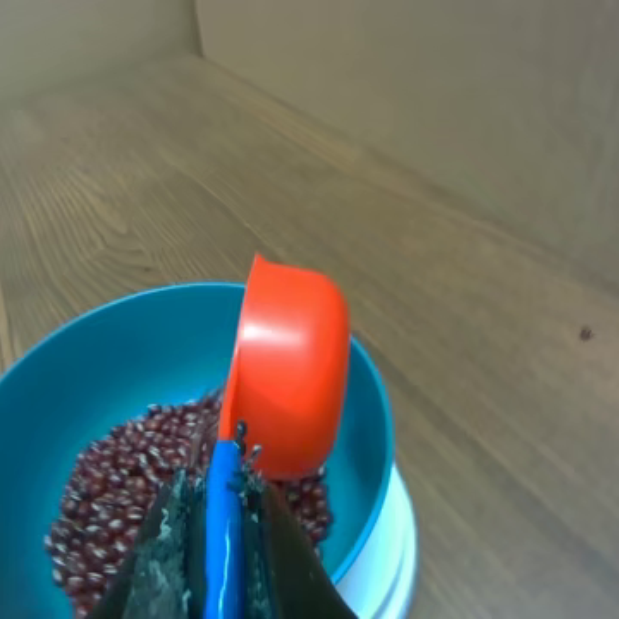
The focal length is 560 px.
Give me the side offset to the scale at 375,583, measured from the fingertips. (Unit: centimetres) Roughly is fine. I'd say 5 centimetres to the right.
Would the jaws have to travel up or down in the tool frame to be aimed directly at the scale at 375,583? Go down.
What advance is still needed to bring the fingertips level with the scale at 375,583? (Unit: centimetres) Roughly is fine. 8 centimetres forward.
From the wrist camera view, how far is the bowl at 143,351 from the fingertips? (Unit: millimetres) I'd put it at 194 millimetres.
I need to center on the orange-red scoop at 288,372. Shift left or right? That's right.
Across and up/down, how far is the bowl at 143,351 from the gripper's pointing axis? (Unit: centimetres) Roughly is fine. It's 5 centimetres to the left and 7 centimetres down in the gripper's frame.
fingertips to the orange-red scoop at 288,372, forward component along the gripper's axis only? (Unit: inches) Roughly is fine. It's 2 inches.
